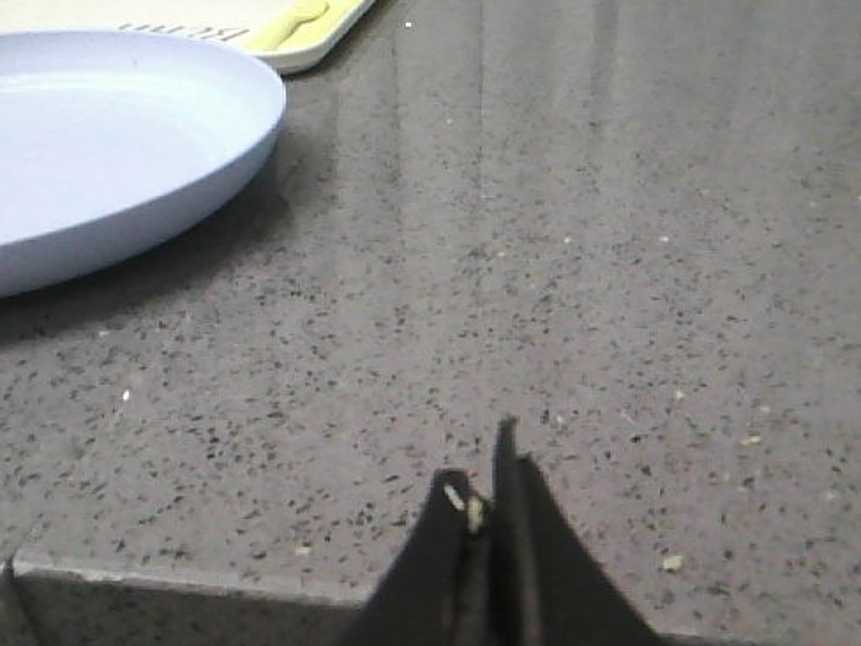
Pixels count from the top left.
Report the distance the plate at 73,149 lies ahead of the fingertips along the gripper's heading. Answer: 10.3 inches
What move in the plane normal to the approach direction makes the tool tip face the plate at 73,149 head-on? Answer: 6.7 inches to the left and 0.0 inches up
